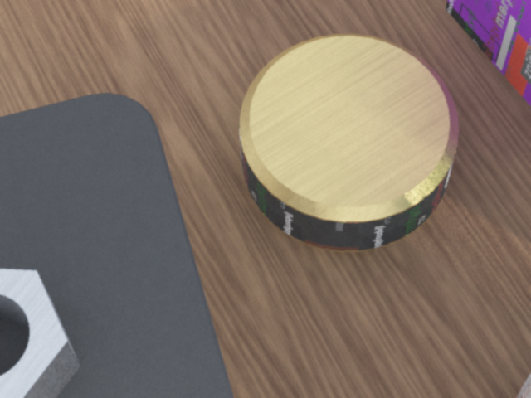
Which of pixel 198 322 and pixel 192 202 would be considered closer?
pixel 198 322

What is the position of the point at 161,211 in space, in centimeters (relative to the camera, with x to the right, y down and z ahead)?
(-3.1, 0.4, 32.9)

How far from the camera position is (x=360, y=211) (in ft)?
1.352

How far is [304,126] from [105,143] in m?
0.109

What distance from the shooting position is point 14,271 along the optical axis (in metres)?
0.299

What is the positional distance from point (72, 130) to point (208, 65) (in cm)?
15.0

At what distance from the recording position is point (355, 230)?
0.420 m

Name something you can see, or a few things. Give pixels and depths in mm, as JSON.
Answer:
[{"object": "can", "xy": [348, 142], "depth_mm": 424}]

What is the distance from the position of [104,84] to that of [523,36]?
0.176 meters

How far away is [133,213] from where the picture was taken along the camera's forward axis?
0.329 m

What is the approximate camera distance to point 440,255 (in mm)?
440

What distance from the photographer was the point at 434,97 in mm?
433

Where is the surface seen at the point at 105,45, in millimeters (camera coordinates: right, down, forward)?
(-70, -68, 490)

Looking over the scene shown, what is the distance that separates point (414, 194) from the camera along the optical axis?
0.415 m

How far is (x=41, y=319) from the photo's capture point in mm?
292

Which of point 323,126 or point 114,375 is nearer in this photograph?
point 114,375

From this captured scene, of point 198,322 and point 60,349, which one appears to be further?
point 198,322
